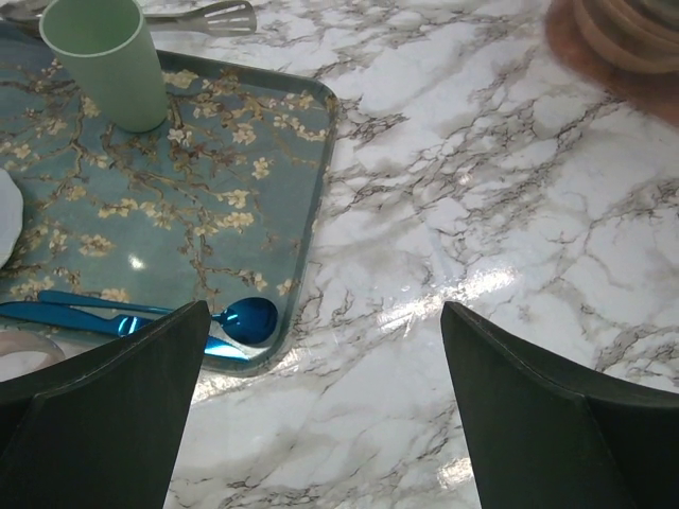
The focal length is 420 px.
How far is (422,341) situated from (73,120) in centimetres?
40.6

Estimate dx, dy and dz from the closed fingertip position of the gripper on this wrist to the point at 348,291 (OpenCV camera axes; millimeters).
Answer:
(12, 10, 229)

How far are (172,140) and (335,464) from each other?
13.31 inches

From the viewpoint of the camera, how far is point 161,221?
0.38 meters

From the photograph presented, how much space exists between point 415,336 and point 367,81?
28.7cm

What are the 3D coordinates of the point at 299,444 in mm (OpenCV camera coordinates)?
(-34, 149, 332)

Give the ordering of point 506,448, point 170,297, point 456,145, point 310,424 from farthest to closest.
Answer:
point 456,145 > point 170,297 > point 310,424 > point 506,448

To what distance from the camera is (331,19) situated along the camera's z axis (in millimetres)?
493

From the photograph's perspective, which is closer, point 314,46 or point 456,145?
point 456,145

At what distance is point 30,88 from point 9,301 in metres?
0.23

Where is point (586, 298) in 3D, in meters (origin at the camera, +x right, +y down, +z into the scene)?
(0.230, 0.037, 0.389)

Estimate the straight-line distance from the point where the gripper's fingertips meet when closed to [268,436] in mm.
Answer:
228

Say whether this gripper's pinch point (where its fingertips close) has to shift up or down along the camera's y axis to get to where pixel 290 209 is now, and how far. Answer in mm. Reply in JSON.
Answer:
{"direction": "up", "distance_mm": 67}

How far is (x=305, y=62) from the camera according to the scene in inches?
18.41

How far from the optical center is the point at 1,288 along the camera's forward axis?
0.35 m

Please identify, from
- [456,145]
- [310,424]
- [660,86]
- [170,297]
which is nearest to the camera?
[310,424]

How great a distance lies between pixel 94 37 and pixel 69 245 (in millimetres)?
185

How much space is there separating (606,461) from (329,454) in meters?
0.30

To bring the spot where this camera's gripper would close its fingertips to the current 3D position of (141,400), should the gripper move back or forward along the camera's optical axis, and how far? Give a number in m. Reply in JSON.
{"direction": "back", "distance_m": 0.048}

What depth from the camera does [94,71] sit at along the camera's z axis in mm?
328

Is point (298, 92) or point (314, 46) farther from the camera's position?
point (314, 46)

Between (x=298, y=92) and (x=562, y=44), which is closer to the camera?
(x=298, y=92)

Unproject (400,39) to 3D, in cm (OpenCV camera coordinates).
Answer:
(6.9, -26.0, 48.8)

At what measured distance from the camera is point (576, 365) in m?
0.09

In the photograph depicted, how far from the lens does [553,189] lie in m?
0.43

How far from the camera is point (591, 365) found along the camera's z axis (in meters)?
0.37

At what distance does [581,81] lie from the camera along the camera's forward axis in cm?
48.2
